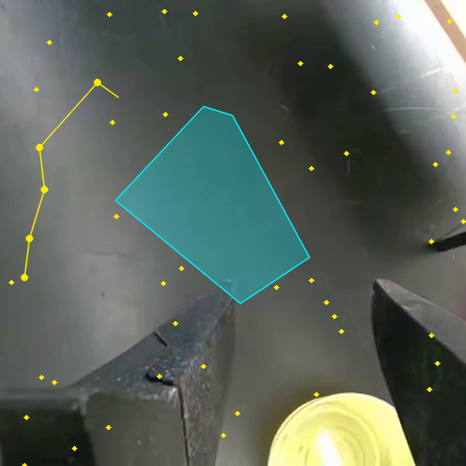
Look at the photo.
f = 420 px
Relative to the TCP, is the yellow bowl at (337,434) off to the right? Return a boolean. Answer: True
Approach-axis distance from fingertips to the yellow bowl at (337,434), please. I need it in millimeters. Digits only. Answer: 159
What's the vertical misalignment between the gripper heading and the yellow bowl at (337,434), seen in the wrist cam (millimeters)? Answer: 209 down
